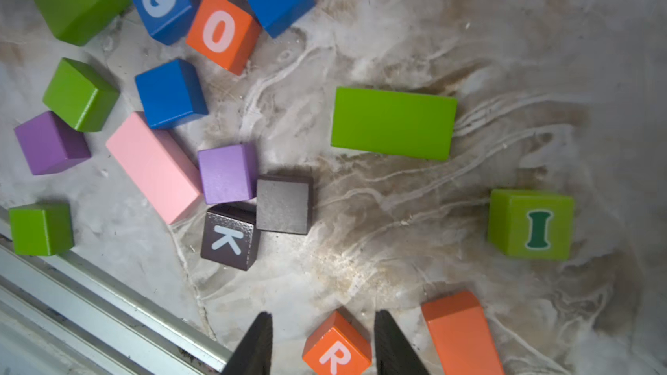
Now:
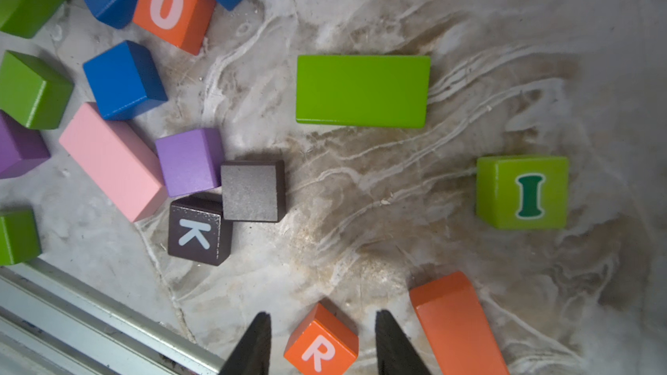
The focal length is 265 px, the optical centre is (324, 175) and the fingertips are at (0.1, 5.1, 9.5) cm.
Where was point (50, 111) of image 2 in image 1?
[96, 115]
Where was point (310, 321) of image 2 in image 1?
[329, 327]
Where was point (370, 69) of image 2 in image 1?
[402, 105]
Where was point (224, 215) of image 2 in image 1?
[257, 225]
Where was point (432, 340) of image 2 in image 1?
[440, 353]
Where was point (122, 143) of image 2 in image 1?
[166, 152]
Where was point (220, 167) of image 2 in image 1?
[256, 181]
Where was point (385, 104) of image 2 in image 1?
[413, 137]
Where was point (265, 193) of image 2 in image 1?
[297, 207]
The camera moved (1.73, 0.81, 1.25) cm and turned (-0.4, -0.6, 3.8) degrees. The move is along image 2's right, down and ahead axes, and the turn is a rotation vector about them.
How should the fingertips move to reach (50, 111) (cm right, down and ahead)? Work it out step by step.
In image 1: (96, 115)
Lens distortion: small
Without the rotation = (96, 115) rotated by (0.4, 0.6, -3.8) degrees = (97, 129)
Disparity in x = 97 − 50 = 47 px
Pixels from centre = 97 − 324 = -227 px
Depth = (focal length × move right − pixels from centre × move ahead) ÷ disparity = (265 × 1.73 − (-227) × 1.25) ÷ 47 = (458.45 − (-283.75)) ÷ 47 = 742.2 ÷ 47 = 15.8 cm
Right of the camera ≈ -16.4 cm
Down from the camera ≈ -3.6 cm
From the fingertips = (right, down, depth) − fingertips = (-16.4, -3.6, 15.8) − (0.1, 5.1, 9.5) = (-16.5, -8.7, 6.3) cm
Would closing now pinch that exact spot? no
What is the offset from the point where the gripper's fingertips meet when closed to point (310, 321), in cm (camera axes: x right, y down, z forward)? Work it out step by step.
In image 1: (329, 327)
Lens distortion: small
Without the rotation = (329, 327) rotated by (0.4, 0.6, -3.8) degrees = (342, 324)
Disparity in x = 342 − 310 = 32 px
Pixels from centre = 342 − 324 = 18 px
Depth = (focal length × move right − pixels from centre × move ahead) ÷ disparity = (265 × 1.73 − 18 × 1.25) ÷ 32 = (458.45 − 22.5) ÷ 32 = 435.95 ÷ 32 = 13.6 cm
Right of the camera ≈ -0.7 cm
Down from the camera ≈ 7.0 cm
From the fingertips = (right, down, depth) − fingertips = (-0.7, 7.0, 13.6) − (0.1, 5.1, 9.5) = (-0.8, 1.9, 4.1) cm
Would closing now pinch that exact spot? no
